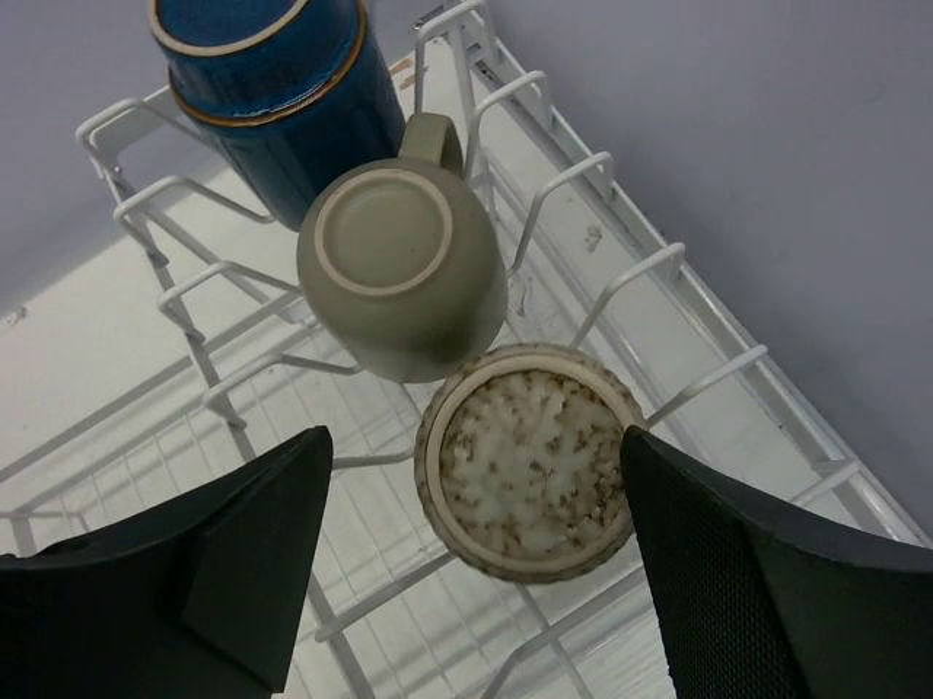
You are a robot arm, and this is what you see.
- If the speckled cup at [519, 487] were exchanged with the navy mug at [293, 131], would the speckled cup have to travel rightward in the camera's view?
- no
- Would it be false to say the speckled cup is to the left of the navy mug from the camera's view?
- yes
